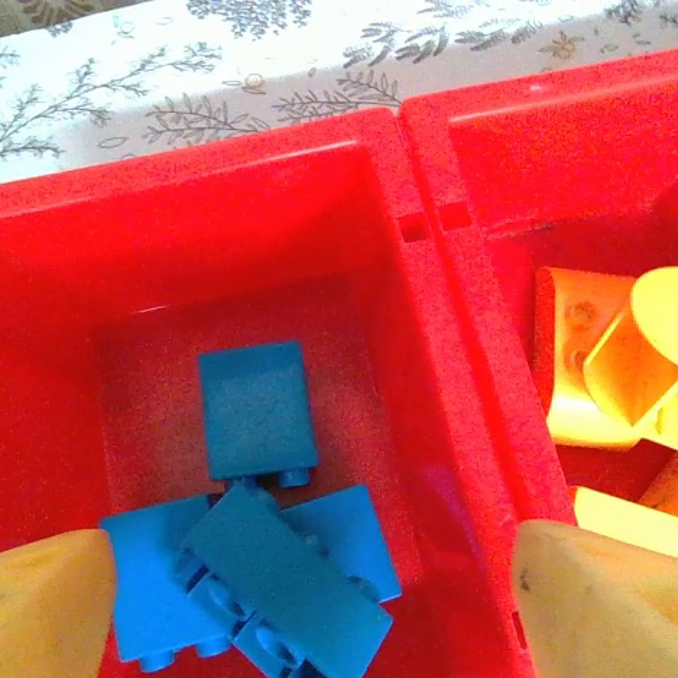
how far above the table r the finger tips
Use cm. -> 10.1 cm.
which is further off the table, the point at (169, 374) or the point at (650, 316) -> The point at (650, 316).
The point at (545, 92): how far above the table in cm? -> 7.9 cm.
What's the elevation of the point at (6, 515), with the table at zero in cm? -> 6.8 cm.
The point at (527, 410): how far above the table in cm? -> 7.9 cm.
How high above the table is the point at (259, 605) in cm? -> 4.6 cm.
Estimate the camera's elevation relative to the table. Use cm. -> 20.0 cm.
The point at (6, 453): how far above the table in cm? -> 6.7 cm.
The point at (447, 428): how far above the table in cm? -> 7.8 cm.
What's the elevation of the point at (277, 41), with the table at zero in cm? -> 0.0 cm.
